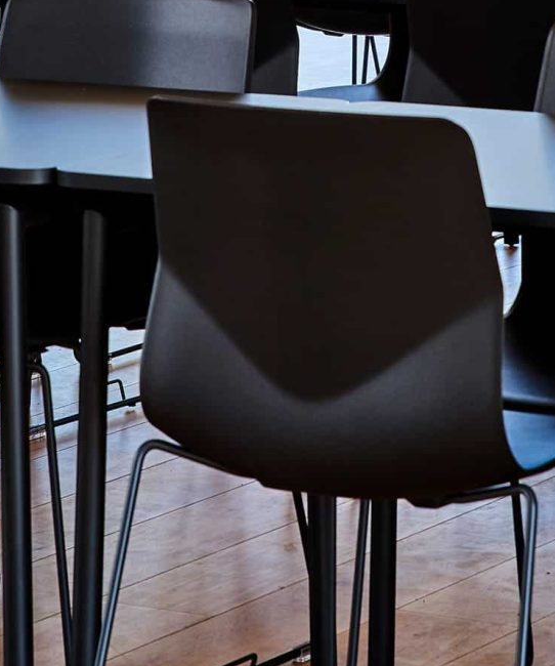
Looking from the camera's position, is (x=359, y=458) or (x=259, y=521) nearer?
(x=359, y=458)

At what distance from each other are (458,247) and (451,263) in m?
0.03

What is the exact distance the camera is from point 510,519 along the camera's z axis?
18.3ft

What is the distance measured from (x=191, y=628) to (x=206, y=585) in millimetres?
273

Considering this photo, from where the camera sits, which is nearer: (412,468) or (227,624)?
(412,468)

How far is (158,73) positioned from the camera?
4.91 meters

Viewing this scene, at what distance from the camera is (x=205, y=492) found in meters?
5.78

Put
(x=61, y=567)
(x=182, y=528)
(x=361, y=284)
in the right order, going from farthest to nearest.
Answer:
(x=182, y=528), (x=61, y=567), (x=361, y=284)

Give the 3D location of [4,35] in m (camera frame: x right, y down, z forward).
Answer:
(-0.43, -0.47, 4.96)

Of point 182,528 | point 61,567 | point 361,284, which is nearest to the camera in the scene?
point 361,284

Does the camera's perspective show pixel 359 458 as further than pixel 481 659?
No

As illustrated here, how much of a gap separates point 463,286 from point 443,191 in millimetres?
131

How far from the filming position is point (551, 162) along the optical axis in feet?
12.1

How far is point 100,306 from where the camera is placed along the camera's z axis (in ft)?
12.1

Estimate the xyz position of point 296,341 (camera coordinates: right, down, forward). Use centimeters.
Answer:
(2, 1, 340)

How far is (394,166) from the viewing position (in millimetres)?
3204

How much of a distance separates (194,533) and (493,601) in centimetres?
70

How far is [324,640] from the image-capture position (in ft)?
13.7

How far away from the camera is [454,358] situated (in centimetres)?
333

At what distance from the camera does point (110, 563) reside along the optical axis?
5.17 meters

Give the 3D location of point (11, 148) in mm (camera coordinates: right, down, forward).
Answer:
(-322, -224, 3802)

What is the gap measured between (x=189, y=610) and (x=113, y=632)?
0.14 m

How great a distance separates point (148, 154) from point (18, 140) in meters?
0.24
